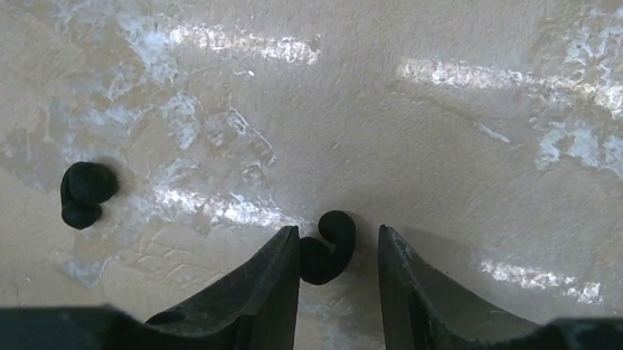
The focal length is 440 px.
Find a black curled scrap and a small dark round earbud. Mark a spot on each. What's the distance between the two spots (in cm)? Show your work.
Black curled scrap: at (320, 265), depth ≈ 15.6 cm
Small dark round earbud: at (92, 181), depth ≈ 17.0 cm
Difference across the image ≈ 9.4 cm
Depth difference = 17.0 − 15.6 = 1.4 cm
Distance = √(difference across the image² + depth difference²) = √(9.4² + 1.4²) = 9.5 cm
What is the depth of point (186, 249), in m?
0.176
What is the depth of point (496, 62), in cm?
14.4
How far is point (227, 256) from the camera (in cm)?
17.3
